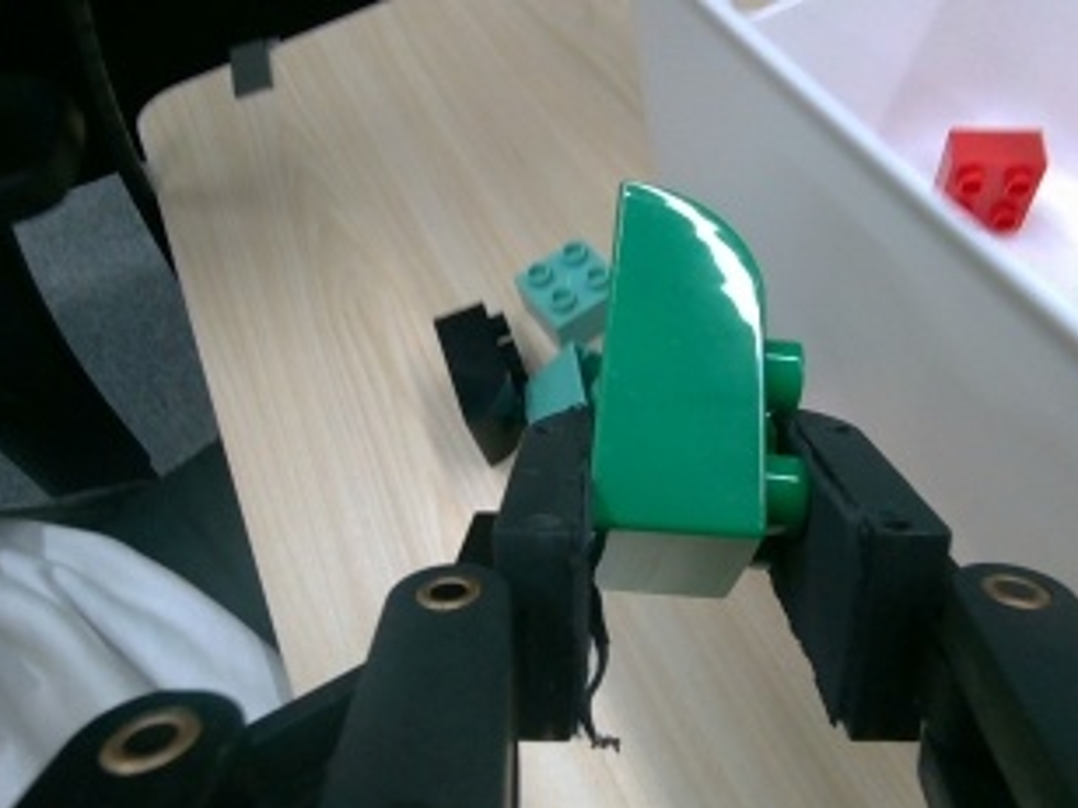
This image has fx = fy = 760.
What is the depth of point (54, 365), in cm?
40.0
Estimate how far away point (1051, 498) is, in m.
0.13
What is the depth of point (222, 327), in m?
0.32
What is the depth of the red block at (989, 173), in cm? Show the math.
Physical size ≈ 3.3 cm
Edges: (944, 161), (1039, 187)
Apparent size = √((1039 − 944)² + (187 − 161)²) = 98 px
Distance = focal length × physical size ÷ apparent size = 760 × 3.3 ÷ 98 = 25.6 cm
